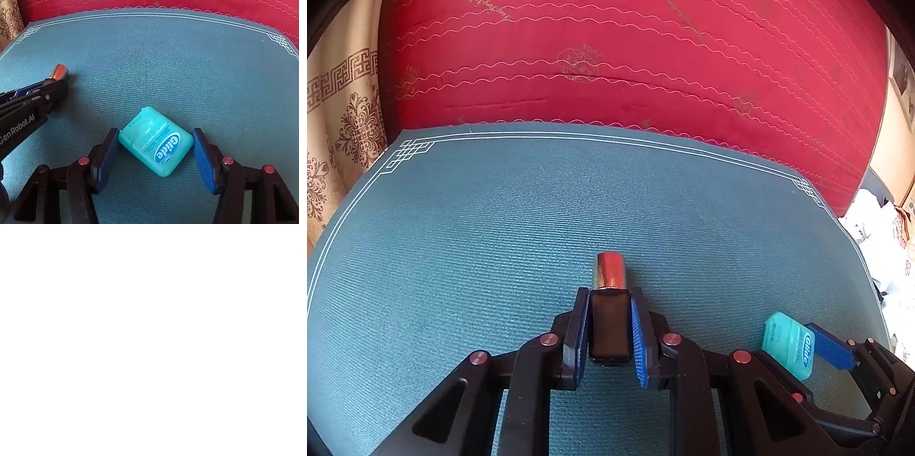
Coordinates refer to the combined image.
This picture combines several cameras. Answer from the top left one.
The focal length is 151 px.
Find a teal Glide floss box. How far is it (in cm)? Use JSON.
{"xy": [156, 141], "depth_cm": 10.5}
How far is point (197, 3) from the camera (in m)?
0.34
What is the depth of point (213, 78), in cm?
17.3
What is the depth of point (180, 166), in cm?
11.2
